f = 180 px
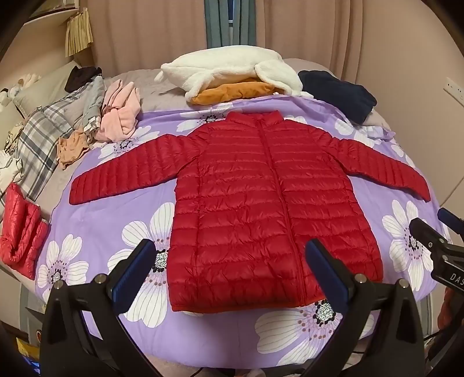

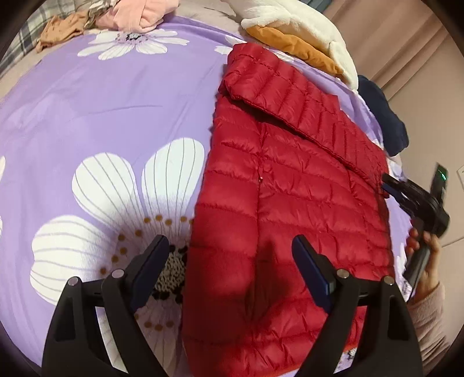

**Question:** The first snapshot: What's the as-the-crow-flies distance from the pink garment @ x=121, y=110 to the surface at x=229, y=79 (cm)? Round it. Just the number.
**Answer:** 41

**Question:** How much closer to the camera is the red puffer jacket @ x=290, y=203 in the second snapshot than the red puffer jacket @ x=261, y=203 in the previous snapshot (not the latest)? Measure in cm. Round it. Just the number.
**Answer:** 15

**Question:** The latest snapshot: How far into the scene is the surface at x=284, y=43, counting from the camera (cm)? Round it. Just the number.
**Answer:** 32

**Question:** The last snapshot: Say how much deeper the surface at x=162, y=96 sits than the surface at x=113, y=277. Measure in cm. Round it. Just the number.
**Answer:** 13

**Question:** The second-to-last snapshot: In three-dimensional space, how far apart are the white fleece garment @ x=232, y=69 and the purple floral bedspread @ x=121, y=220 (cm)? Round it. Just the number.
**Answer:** 57

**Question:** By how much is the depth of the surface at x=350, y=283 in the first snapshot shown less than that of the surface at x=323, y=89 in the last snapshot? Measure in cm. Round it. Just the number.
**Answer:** 34

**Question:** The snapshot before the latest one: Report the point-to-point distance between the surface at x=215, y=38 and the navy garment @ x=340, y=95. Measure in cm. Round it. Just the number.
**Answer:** 95

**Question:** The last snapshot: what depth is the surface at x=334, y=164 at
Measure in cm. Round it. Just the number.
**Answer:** 22

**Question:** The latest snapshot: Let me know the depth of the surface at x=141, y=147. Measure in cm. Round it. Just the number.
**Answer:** 15

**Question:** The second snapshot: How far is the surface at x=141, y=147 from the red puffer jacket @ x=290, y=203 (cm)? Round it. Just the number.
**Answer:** 15

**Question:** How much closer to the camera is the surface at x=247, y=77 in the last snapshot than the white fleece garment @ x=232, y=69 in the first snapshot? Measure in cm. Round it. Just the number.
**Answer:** 32

